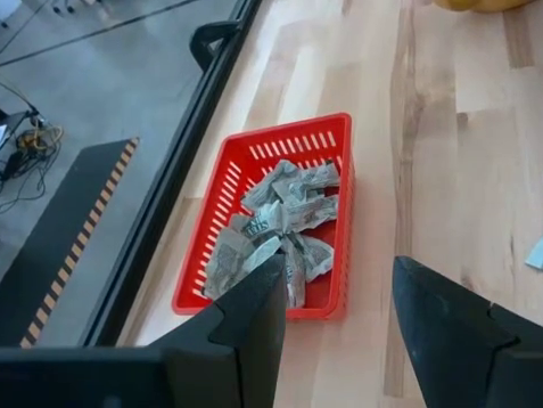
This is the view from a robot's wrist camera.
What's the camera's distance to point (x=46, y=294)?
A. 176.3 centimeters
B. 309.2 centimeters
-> A
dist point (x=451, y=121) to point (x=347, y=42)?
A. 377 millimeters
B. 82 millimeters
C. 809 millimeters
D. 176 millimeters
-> D
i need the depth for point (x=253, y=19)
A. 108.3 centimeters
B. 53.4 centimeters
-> B
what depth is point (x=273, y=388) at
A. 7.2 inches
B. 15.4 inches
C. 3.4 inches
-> C
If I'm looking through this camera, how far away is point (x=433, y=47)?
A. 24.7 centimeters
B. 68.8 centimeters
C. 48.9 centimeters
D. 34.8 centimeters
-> D
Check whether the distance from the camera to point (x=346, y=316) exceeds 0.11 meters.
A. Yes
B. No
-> A
